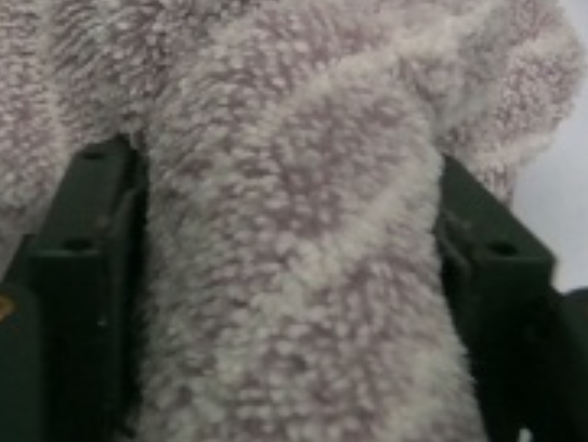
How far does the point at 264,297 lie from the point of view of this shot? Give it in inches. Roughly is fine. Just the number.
3

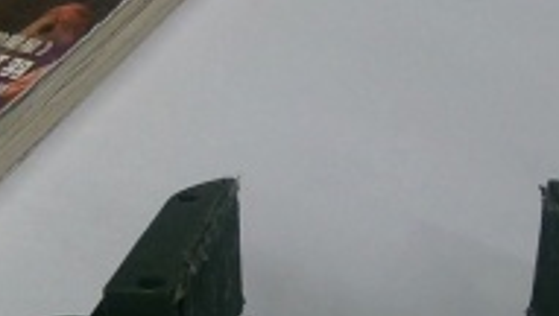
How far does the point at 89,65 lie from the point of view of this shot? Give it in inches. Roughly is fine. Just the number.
7

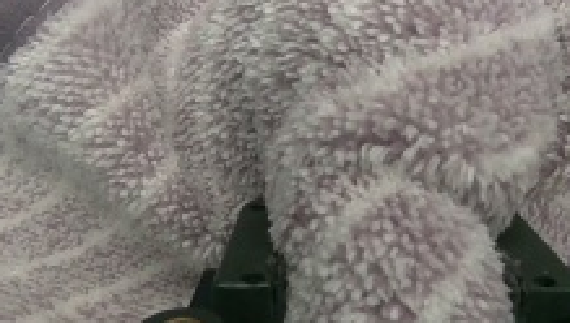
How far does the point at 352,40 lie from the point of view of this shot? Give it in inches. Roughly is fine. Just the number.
3

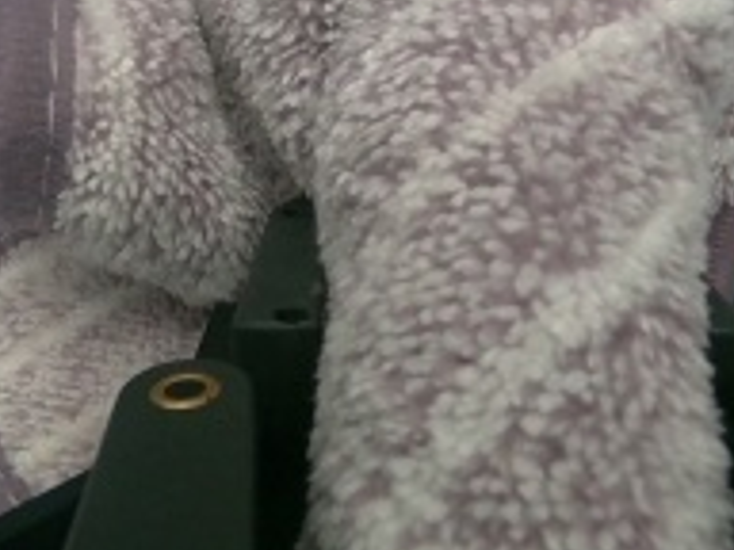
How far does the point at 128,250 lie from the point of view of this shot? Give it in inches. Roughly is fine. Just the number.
4

